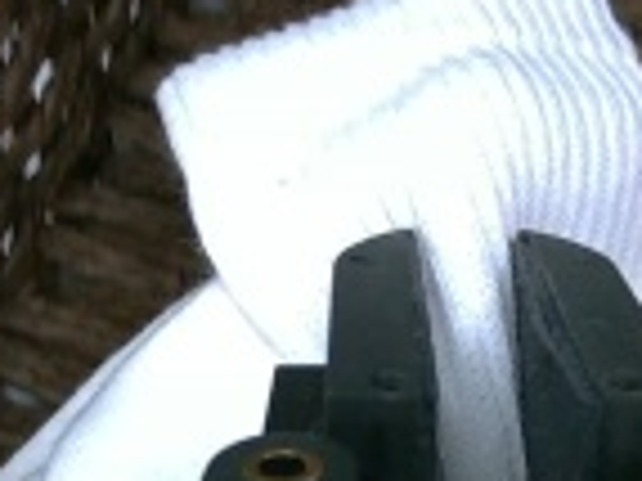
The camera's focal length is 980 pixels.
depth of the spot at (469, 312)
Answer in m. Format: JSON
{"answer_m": 0.096}
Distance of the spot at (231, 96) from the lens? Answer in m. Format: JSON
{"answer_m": 0.122}
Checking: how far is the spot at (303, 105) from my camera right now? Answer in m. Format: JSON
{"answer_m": 0.119}
